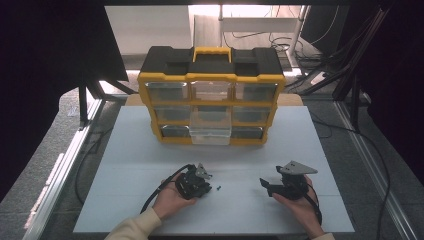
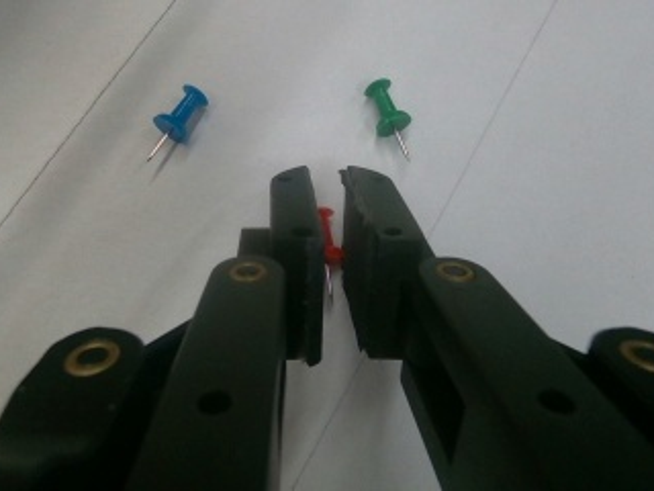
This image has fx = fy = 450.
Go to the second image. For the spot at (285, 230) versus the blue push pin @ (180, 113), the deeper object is the blue push pin @ (180, 113).
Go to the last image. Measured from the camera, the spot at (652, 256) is 0.121 m away.
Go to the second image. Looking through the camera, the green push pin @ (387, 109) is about 0.115 m away.
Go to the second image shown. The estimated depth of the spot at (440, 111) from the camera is 0.123 m.
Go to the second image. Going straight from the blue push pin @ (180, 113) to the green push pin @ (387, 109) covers 0.052 m.
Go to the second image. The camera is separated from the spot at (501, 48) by 0.129 m.
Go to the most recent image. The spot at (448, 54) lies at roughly 0.127 m from the camera.
